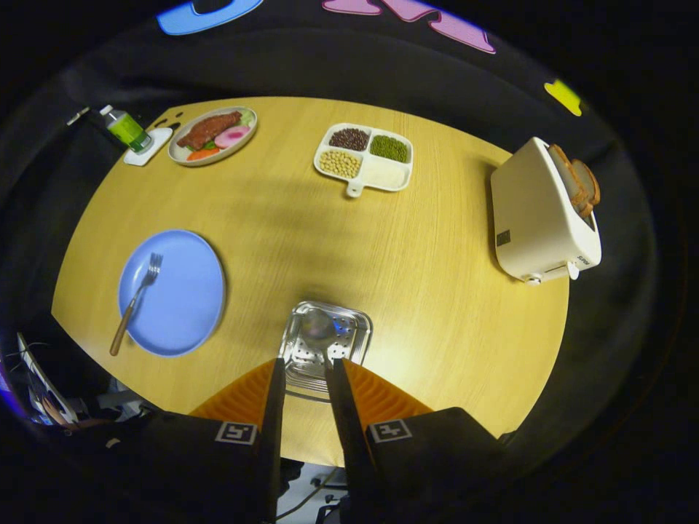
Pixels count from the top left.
Estimate the real-world distance between the blue plate at (172, 293) and the point at (429, 319).
Answer: 376 millimeters
Estimate the real-world distance between the point at (285, 152) and the point at (455, 344).
Answer: 449 millimeters
Estimate the real-world distance between the point at (435, 180) and the point at (190, 201).
Answer: 427 millimeters
Estimate the real-world distance between the point at (264, 138) and the point at (152, 362).
Answer: 516 millimeters
Report the depth value at the blue plate at (172, 293).
Answer: 284 millimeters
